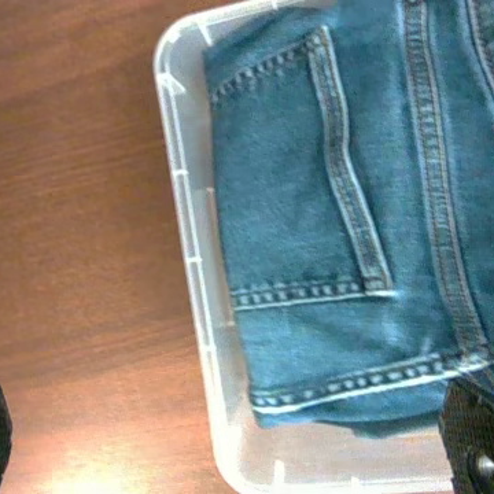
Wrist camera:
Q1. Horizontally speaking, is the container at pixel <297, 459> right of the tool tip?
A1. Yes.

Q2. Along the line the hand is pointing, how far ahead of the fingertips does the container at pixel <297, 459> lie? Tell me briefly.
A2. About 11.3 centimetres.

Q3. vertical distance from gripper axis to the container at pixel <297, 459> (gripper frame)? Tell me briefly.
A3. Go 16.0 centimetres down.

